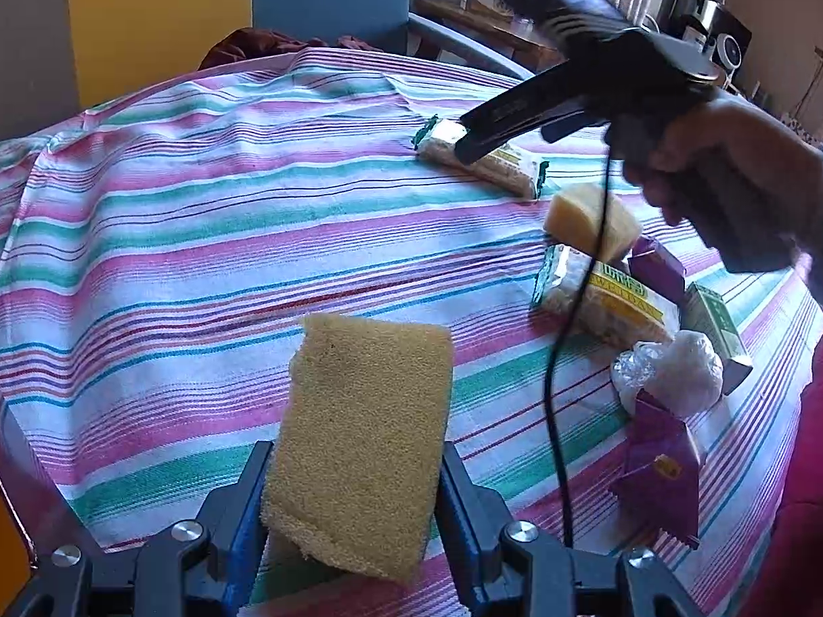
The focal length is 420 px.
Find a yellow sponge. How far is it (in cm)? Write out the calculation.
Location: (352, 475)
Edge pixels: (279, 429), (440, 458)
Size in pixels = √((440 - 279)² + (458 - 429)²) = 164 px
Actual size ≈ 4.0 cm
Depth = focal length × actual size / size in pixels = 420 × 4.0 / 164 = 10.2 cm
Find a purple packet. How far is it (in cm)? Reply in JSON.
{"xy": [653, 264], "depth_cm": 22.3}
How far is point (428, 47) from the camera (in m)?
1.04
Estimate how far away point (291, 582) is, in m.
0.12
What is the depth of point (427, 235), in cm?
24.2
